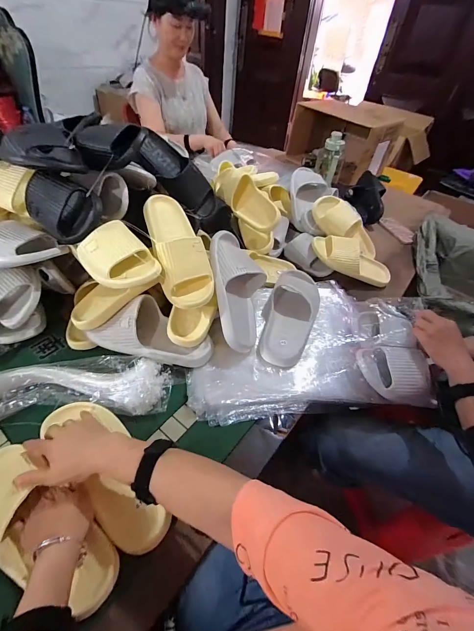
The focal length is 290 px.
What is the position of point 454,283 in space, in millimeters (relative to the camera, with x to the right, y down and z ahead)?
(786, -116, 1058)

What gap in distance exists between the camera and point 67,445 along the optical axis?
0.406 m

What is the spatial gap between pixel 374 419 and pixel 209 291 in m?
0.434

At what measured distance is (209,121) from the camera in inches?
59.00

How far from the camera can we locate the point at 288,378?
583 mm

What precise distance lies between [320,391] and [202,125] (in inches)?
54.12

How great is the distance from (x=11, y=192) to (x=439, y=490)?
3.423 ft

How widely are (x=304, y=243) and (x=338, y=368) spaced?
40.1 cm

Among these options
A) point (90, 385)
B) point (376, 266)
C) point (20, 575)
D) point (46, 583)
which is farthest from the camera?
point (376, 266)

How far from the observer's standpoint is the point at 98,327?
0.583 metres

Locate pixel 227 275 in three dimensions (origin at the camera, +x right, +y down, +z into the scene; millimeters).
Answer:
(-20, -83, 607)

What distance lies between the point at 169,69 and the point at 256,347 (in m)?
1.414

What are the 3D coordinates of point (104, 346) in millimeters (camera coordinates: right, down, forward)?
(-268, 62, 588)

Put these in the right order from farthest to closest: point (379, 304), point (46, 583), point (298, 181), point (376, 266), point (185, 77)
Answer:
point (185, 77), point (298, 181), point (376, 266), point (379, 304), point (46, 583)

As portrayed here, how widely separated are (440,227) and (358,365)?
74.3 cm

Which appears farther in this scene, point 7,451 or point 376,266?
point 376,266

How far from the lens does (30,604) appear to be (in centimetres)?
30.0

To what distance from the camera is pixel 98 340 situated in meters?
0.587

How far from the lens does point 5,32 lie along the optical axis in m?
1.686

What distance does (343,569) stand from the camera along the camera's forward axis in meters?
0.216

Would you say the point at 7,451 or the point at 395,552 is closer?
the point at 7,451

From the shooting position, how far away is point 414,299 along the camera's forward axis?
64.2cm
